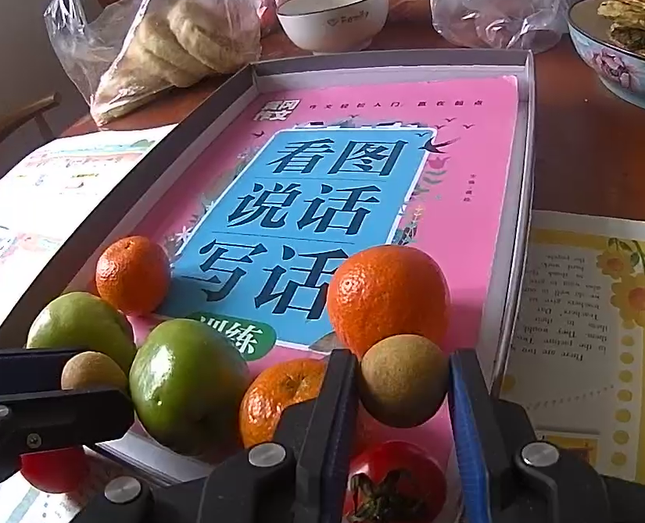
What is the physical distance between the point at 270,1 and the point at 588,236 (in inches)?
17.97

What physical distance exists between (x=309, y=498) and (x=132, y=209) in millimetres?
249

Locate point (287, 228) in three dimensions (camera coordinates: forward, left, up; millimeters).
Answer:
(246, 18, 17)

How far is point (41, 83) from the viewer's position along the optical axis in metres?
1.02

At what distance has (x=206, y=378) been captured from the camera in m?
0.14

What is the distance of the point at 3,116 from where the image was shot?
2.927ft

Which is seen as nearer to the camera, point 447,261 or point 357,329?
point 357,329

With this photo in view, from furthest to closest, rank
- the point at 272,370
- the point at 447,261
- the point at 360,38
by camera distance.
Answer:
the point at 360,38
the point at 447,261
the point at 272,370

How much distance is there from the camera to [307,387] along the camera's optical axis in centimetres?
13.3

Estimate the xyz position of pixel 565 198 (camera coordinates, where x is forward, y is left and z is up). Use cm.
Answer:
(22.5, -12.5, 3.2)

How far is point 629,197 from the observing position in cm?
21.4

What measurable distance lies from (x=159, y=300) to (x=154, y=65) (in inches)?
13.37

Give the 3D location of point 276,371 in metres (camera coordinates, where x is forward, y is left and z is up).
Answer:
(0.142, 0.014, -0.033)

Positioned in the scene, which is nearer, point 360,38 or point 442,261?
point 442,261

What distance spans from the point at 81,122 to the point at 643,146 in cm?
59.5

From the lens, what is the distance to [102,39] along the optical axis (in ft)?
1.44

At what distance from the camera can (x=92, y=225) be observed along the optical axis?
258 mm

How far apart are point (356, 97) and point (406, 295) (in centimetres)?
23.1

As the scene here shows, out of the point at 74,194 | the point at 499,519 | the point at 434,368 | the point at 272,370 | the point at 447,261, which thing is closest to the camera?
the point at 499,519

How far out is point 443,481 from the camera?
0.11 m

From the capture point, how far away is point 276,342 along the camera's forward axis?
195 mm

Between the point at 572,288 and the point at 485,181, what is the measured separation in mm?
77

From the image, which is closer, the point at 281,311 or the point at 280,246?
the point at 281,311
